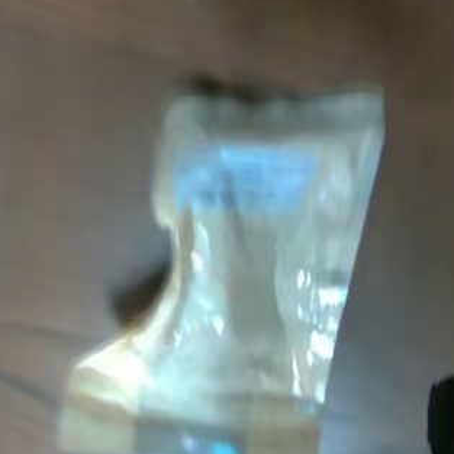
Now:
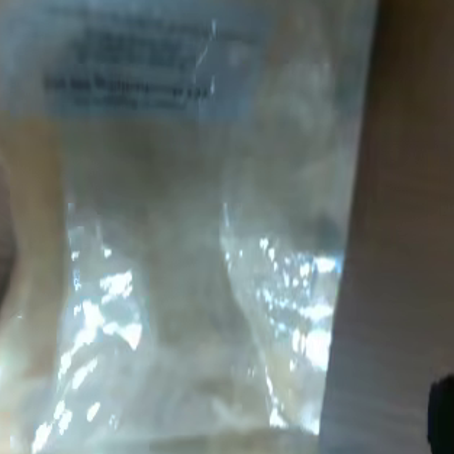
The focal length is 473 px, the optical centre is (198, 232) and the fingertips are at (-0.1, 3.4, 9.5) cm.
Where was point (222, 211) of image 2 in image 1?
[277, 261]
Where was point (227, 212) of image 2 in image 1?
[280, 262]
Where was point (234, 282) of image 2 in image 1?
[279, 303]
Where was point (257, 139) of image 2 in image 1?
[302, 221]
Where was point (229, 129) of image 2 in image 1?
[286, 213]
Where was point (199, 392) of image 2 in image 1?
[251, 365]
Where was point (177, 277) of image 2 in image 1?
[247, 297]
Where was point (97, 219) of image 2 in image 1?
[210, 262]
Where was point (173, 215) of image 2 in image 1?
[250, 263]
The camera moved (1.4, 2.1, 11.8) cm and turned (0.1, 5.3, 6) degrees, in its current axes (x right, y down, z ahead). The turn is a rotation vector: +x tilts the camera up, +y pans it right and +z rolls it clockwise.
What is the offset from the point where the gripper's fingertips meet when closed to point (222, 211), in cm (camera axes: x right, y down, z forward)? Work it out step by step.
Match in image 1: (277, 261)
Lens distortion: small
With the camera's turn undone = (277, 261) rotated by (-0.1, -5.3, -6) degrees = (235, 255)
Disparity in y = 255 − 211 = 44 px
Pixels from centre = 255 − 232 = 23 px
Depth = (focal length × move down − pixels from centre × move ahead) / disparity = (473 × 2.1 − 23 × 11.8) / 44 = (993.3 − 271.4) / 44 = 721.9 / 44 = 16.4 cm
Right of the camera = (x − centre x) × depth / focal length = (222 − 198) × 16.4 / 473 = 0.8 cm
Down from the camera = (y − centre y) × depth / focal length = (211 − 232) × 16.4 / 473 = -0.7 cm
From the fingertips = (right, down, depth) − fingertips = (0.8, -0.7, 16.4) − (-0.1, 3.4, 9.5) = (0.9, -4.1, 6.9) cm
Would the fingertips close on that exact spot? no
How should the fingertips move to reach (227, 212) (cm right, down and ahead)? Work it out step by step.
Match in image 1: (280, 262)
Lens distortion: small
With the camera's turn undone = (280, 262) rotated by (-0.1, -5.3, -6) degrees = (238, 256)
Disparity in y = 256 − 212 = 44 px
Pixels from centre = 256 − 232 = 24 px
Depth = (focal length × move down − pixels from centre × move ahead) / disparity = (473 × 2.1 − 24 × 11.8) / 44 = (993.3 − 283.2) / 44 = 710.1 / 44 = 16.1 cm
Right of the camera = (x − centre x) × depth / focal length = (227 − 198) × 16.1 / 473 = 1.0 cm
Down from the camera = (y − centre y) × depth / focal length = (212 − 232) × 16.1 / 473 = -0.7 cm
From the fingertips = (right, down, depth) − fingertips = (1.0, -0.7, 16.1) − (-0.1, 3.4, 9.5) = (1.1, -4.1, 6.6) cm
Would the fingertips close on that exact spot? no
